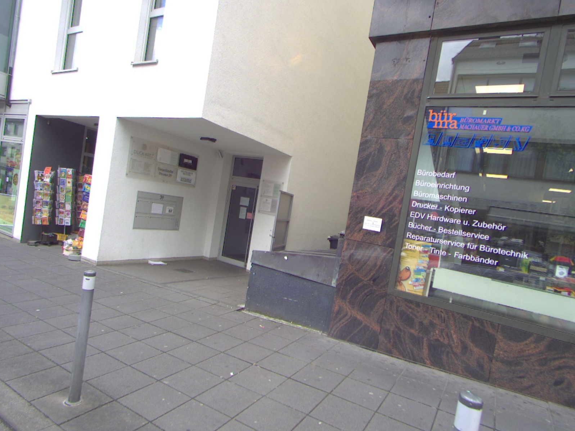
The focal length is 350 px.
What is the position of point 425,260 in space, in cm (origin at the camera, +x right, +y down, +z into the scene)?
(155, 49, 402)

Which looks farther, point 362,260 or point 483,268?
point 362,260

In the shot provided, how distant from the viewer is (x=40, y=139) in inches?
342

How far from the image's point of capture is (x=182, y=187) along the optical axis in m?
8.70

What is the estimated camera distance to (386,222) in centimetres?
414

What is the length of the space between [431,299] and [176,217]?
640cm

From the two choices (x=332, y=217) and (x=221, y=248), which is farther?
(x=332, y=217)

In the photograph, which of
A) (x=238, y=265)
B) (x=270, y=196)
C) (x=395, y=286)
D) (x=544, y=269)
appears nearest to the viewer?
(x=395, y=286)

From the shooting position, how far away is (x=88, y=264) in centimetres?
712

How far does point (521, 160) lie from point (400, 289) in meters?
6.96

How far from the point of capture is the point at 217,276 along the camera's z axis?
7669 millimetres

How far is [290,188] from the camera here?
28.2ft

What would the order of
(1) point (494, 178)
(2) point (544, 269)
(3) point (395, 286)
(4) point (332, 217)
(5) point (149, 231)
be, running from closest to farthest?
(3) point (395, 286)
(2) point (544, 269)
(5) point (149, 231)
(4) point (332, 217)
(1) point (494, 178)

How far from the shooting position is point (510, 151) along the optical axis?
11.8 ft

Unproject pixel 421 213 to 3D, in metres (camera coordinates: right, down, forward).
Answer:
(1.56, -0.02, 4.18)

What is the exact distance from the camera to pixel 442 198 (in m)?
3.84

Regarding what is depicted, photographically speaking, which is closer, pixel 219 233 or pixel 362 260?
pixel 362 260

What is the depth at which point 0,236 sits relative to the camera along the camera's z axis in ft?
30.3

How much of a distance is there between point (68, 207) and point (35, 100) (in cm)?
260

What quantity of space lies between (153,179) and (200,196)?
5.12 feet

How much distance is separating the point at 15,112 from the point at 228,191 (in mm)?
5819

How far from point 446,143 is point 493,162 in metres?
6.68

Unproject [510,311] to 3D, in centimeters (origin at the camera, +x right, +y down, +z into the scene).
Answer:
(246, 102, 395)
